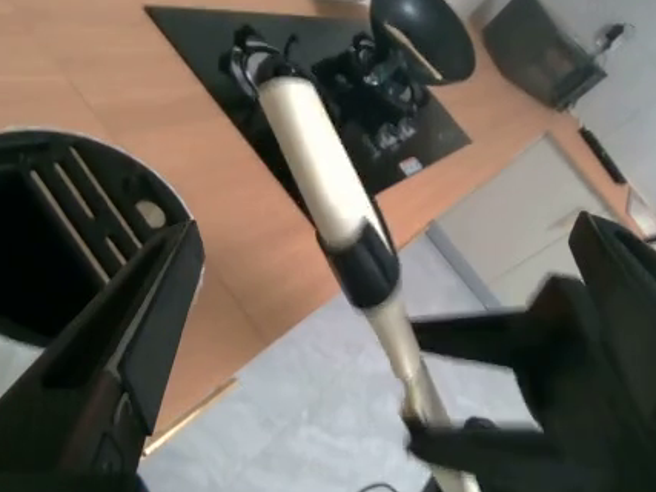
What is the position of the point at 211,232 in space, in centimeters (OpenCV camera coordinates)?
(-13.5, -1.5, 58.7)

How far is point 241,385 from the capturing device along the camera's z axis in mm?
1422

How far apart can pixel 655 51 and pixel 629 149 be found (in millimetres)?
367

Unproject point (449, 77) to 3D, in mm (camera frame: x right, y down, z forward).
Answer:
(255, -355, 1051)

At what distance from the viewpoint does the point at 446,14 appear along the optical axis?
1111 mm

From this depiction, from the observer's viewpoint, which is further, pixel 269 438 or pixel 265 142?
pixel 269 438

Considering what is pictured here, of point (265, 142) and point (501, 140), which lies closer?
point (265, 142)

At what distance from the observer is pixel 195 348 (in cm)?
49.5

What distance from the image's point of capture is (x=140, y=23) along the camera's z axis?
0.722 meters

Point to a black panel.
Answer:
[308, 59]

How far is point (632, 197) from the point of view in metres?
1.888

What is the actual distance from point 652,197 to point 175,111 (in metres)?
1.980

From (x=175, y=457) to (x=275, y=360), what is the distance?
0.419 metres

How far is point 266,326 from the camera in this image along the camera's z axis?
1.868 feet

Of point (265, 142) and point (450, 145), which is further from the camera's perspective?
point (450, 145)

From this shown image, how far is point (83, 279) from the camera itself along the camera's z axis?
26.1 centimetres

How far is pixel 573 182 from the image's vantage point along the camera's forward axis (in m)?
1.797

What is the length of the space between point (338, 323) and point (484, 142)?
0.855 metres

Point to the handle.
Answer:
[323,142]
